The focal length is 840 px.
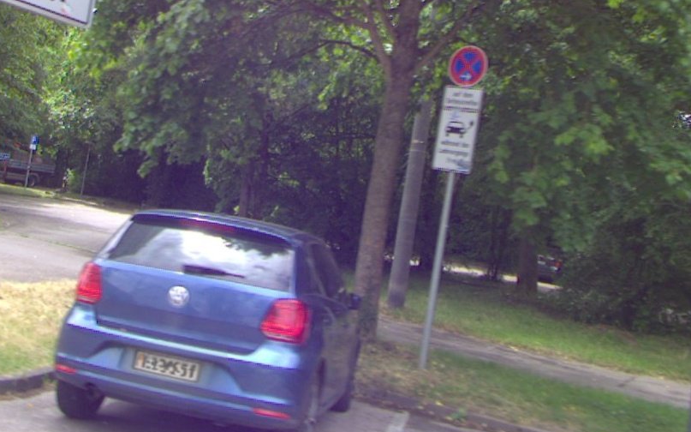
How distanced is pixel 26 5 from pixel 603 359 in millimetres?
10167

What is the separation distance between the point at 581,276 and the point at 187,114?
429 inches

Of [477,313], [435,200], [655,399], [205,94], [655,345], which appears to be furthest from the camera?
[435,200]

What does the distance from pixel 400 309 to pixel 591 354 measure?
314 cm

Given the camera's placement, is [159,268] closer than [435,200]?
Yes

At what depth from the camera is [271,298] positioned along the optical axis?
16.2ft

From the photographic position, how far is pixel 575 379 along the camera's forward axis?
11.4m

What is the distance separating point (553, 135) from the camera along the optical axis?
8.56m

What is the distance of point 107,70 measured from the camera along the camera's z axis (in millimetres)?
9738

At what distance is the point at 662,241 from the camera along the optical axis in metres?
15.2

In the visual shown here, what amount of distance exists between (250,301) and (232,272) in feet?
0.67

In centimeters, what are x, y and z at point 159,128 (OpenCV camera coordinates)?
(-198, -90, 875)

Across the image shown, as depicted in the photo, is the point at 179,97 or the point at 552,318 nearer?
the point at 179,97

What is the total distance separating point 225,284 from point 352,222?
18207 mm

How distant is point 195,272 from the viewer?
4933 mm

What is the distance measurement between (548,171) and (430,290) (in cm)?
1121

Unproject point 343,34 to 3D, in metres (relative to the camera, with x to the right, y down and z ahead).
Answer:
(-0.05, -2.75, 13.31)

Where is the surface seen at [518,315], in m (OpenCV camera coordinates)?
(3.31, 1.85, 17.18)

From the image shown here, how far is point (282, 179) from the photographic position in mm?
22998

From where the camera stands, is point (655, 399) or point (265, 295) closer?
point (265, 295)

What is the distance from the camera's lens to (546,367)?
39.3ft

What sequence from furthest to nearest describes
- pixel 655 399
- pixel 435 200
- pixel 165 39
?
pixel 435 200
pixel 655 399
pixel 165 39

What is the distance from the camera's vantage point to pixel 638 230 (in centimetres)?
1672
